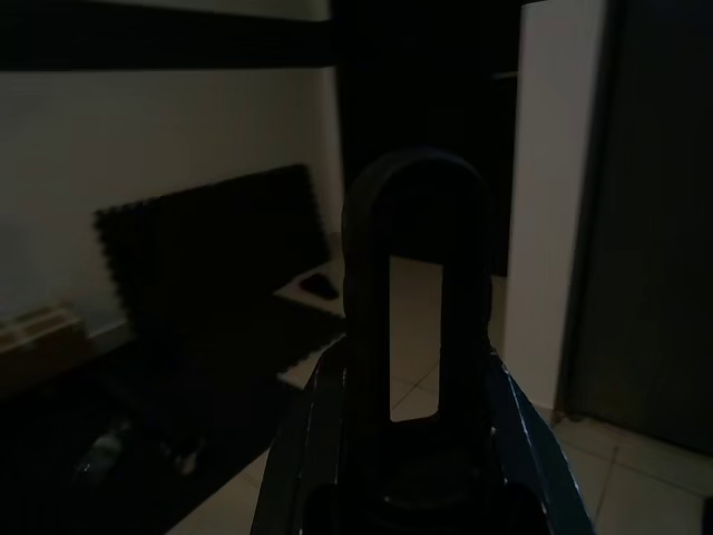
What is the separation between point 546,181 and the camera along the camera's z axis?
3.201 feet

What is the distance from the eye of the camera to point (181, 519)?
1.034m

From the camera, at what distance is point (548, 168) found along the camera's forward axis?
0.965 metres

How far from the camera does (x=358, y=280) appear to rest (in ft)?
0.236

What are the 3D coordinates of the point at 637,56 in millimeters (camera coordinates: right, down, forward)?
(561, -432, 899)

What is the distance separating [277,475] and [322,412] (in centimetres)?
1.3

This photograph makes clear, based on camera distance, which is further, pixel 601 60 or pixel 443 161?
pixel 601 60

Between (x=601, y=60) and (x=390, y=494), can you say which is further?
(x=601, y=60)

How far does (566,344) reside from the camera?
3.719ft

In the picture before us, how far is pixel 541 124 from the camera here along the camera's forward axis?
942 millimetres

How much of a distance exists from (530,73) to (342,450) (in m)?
1.021

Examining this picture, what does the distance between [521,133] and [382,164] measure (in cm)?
100.4

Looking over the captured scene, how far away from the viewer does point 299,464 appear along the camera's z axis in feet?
0.233

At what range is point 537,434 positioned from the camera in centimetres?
7.2

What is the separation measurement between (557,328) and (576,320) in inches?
4.38

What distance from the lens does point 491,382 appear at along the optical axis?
0.079 m

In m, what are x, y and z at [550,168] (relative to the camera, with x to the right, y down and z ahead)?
(0.409, -0.216, 0.962)

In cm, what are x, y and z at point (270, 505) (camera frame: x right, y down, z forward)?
(-1.4, 3.6, 6.7)

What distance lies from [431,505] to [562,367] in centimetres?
119.8

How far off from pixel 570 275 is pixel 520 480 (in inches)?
41.92
